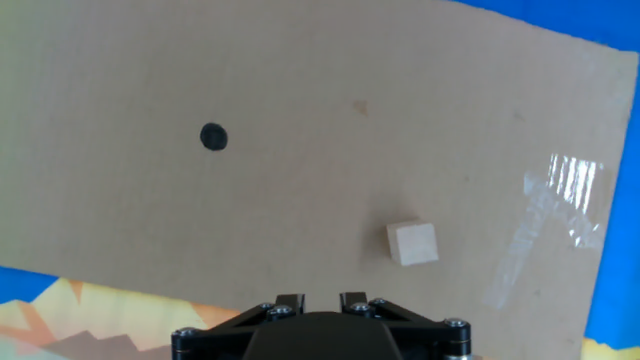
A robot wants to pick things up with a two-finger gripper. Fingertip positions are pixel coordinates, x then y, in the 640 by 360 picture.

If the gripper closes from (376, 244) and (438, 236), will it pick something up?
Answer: Yes

